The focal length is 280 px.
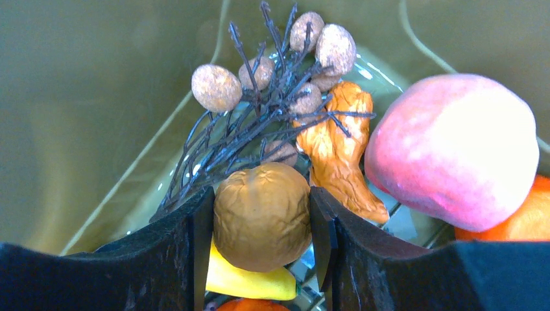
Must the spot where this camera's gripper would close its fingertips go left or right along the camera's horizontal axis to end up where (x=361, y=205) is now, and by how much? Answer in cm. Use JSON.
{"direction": "right", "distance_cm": 5.5}

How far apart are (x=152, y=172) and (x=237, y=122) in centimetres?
6.4

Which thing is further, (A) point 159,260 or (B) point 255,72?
(B) point 255,72

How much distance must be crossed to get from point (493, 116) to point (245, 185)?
0.107 meters

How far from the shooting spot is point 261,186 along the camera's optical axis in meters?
0.128

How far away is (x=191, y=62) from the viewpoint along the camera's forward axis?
134mm

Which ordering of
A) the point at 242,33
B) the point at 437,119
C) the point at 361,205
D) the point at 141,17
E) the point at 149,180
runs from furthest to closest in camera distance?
the point at 149,180, the point at 361,205, the point at 242,33, the point at 437,119, the point at 141,17

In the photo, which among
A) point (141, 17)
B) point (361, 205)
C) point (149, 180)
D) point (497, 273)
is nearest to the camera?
point (497, 273)

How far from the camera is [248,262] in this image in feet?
0.404

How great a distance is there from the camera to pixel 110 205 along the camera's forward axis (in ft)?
0.545

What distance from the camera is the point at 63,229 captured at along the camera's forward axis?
145 mm

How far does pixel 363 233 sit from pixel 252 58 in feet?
0.363

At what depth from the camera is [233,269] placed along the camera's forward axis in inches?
5.79

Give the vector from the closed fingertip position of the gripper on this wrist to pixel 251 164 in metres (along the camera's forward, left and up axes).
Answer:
(0.032, 0.010, 0.014)

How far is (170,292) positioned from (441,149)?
11.0cm

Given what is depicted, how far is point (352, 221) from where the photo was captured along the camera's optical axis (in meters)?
0.094

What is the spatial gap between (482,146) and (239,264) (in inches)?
4.39

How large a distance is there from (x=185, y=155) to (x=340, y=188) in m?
0.100

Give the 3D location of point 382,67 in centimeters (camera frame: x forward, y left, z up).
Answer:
(18.1, -6.8, 5.8)

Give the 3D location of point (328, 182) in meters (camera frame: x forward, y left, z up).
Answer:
(0.171, -0.031, -0.015)

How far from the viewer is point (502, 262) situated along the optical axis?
0.032 m

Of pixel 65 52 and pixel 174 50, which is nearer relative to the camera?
pixel 65 52

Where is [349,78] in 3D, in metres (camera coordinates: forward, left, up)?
(0.184, -0.047, 0.052)

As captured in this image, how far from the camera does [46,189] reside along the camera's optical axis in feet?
0.372

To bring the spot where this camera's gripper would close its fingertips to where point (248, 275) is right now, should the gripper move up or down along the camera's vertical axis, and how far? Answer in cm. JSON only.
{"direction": "down", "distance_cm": 4.4}

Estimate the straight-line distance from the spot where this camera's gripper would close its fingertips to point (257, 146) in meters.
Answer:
0.040

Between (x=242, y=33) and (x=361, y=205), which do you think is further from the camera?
(x=361, y=205)
